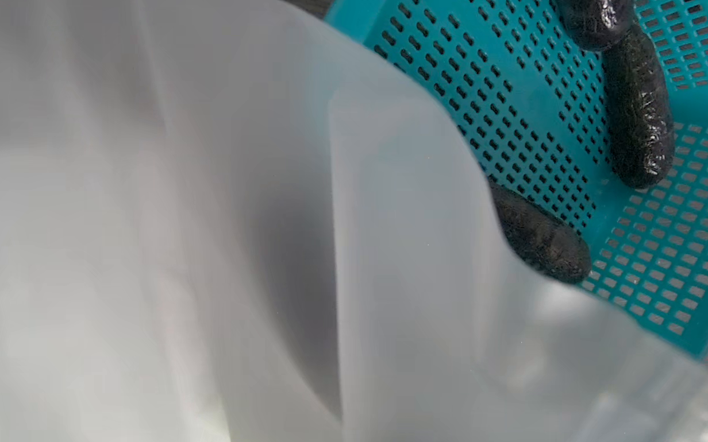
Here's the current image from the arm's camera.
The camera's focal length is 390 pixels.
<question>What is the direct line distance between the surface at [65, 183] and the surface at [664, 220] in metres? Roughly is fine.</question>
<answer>0.42 m</answer>
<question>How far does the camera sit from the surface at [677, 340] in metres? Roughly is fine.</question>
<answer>0.28 m</answer>
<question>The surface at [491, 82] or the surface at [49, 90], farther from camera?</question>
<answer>The surface at [491, 82]</answer>
